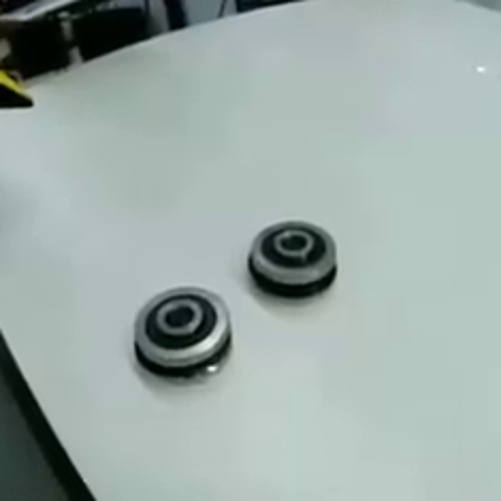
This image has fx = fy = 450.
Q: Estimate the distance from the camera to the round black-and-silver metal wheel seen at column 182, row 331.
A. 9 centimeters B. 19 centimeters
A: B
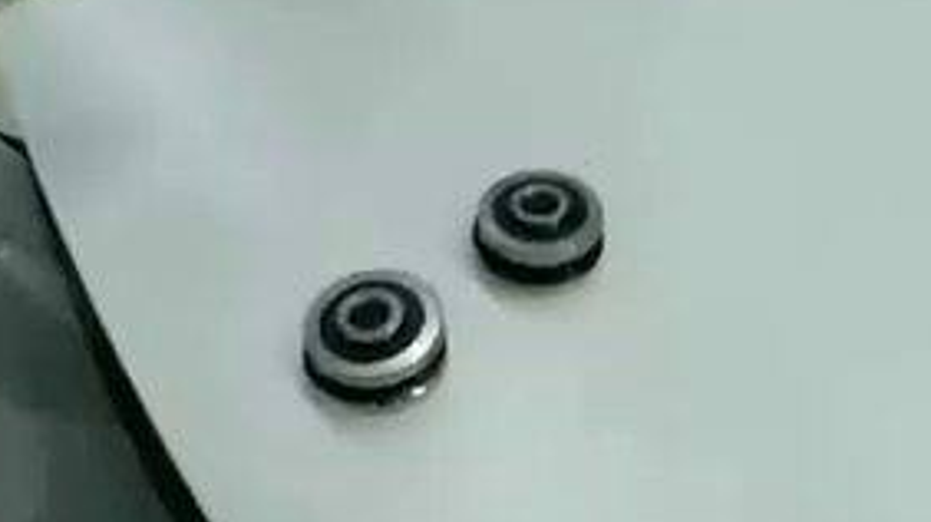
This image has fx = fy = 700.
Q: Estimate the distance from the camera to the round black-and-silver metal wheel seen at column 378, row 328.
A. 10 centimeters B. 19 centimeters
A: B
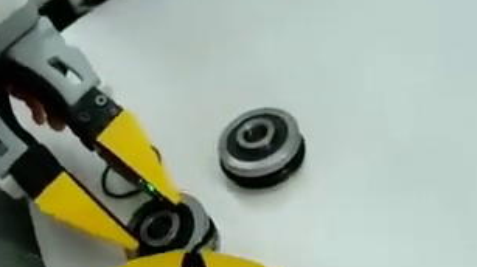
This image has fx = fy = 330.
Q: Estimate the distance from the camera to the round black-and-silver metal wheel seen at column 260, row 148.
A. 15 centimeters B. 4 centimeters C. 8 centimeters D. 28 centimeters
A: A
